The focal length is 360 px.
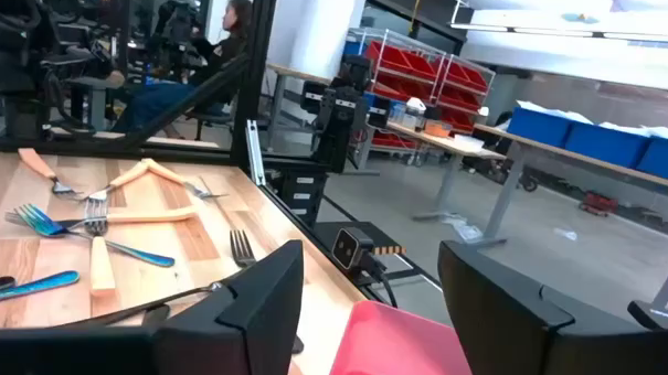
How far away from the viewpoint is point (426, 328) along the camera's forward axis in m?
0.31

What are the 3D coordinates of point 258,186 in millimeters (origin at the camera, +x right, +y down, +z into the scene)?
(-141, -1, 675)

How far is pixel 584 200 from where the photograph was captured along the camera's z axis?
4290mm

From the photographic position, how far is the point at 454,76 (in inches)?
177.12

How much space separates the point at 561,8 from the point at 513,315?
17.080 ft

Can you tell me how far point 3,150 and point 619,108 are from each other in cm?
502.3

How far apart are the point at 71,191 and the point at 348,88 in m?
0.59

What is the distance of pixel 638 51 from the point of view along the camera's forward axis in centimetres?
369.9

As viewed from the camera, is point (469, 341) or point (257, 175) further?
point (257, 175)

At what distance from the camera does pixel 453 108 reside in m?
4.51

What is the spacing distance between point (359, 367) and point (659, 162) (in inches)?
82.87

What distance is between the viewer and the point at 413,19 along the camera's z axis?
14.898ft

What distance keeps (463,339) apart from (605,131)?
7.470ft

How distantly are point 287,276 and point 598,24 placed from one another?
5096 mm

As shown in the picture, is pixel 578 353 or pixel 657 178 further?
pixel 657 178

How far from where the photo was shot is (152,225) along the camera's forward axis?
17.81 inches

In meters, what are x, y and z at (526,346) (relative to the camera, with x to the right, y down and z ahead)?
(0.035, 0.029, 0.064)

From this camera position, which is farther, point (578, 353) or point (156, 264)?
point (156, 264)

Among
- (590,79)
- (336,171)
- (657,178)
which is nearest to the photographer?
(336,171)

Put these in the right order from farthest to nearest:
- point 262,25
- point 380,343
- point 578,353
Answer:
point 262,25 > point 380,343 > point 578,353

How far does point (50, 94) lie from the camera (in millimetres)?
570

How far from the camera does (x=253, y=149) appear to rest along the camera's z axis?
0.73m

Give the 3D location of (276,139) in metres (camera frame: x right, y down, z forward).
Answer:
(-0.550, -0.459, 3.450)
